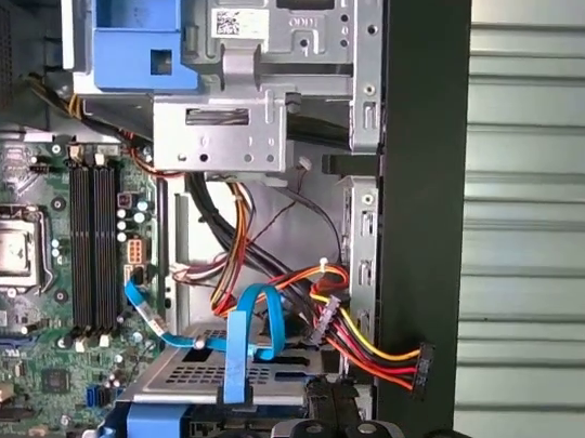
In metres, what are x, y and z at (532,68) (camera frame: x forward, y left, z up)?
(0.349, -0.198, 0.124)

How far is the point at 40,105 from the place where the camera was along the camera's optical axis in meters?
0.35

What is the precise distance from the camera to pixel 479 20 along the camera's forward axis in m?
0.35

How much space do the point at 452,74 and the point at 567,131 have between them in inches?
9.15

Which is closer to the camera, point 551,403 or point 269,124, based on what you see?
point 269,124

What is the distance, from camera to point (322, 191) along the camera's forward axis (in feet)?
1.15

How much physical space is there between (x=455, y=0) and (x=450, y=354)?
0.502 feet

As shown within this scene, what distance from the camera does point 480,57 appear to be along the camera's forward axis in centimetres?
35.0

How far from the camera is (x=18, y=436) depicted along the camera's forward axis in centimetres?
35.7

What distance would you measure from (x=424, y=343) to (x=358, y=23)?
0.458ft

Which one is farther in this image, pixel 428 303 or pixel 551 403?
pixel 551 403

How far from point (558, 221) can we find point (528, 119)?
90 millimetres

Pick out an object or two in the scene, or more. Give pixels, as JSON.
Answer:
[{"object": "thin blue cable", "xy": [241, 339]}]

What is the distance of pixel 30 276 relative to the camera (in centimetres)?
34.9

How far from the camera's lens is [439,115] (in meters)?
0.18

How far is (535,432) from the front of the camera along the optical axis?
1.188 ft

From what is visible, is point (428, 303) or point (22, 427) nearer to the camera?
point (428, 303)

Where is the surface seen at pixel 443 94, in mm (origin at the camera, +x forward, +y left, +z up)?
(183, -65, 53)
